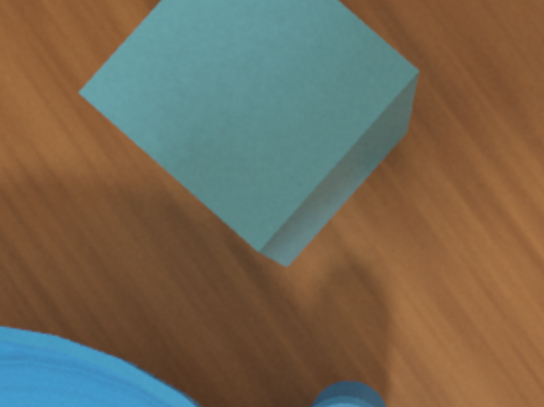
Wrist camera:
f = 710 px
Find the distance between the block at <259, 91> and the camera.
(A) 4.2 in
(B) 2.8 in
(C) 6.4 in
C
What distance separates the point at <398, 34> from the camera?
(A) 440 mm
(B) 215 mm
B
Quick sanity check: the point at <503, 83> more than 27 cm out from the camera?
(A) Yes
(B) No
B
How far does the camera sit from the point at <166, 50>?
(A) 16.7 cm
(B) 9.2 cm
A
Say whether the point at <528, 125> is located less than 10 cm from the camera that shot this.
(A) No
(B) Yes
A
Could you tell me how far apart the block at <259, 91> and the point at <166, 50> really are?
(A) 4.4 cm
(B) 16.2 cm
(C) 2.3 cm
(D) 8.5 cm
C
